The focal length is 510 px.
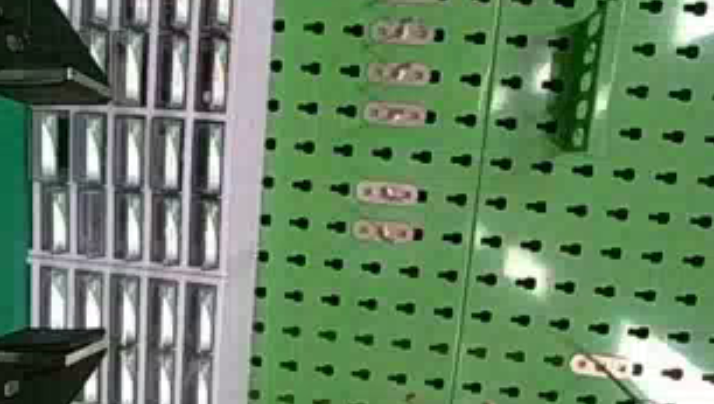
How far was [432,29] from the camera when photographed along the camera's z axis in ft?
2.221

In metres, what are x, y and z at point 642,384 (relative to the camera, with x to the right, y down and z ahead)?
(0.395, 0.253, 0.712)

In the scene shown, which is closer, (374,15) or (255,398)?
(374,15)

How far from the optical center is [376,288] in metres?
0.712

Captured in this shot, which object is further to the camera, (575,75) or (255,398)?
(255,398)

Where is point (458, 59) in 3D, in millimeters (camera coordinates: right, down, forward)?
(132, -187, 679)

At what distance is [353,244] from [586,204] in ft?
1.035

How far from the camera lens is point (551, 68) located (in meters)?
0.674

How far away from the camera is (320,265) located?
0.711 m

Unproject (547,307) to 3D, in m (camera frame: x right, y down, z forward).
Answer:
(0.260, 0.145, 0.705)

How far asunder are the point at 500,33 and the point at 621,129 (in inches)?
7.92

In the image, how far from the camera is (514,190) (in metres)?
0.691

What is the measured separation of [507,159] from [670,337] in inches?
13.17

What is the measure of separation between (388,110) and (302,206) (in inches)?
6.95

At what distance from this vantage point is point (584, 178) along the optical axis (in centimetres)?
68.5

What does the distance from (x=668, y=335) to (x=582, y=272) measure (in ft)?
0.508

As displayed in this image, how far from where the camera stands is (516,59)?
676 mm

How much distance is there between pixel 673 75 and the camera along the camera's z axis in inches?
26.39

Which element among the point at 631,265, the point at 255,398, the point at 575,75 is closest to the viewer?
the point at 575,75

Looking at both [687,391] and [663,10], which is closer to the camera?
[663,10]

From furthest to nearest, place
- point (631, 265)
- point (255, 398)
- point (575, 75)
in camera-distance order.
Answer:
point (255, 398) → point (631, 265) → point (575, 75)

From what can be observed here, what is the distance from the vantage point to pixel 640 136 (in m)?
0.678

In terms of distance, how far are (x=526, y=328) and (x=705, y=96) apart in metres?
0.376
